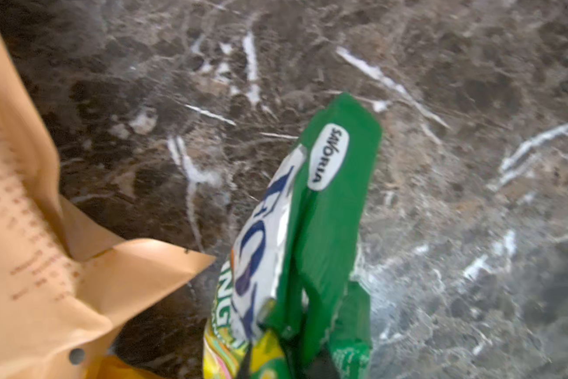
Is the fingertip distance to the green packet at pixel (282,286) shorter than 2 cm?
no
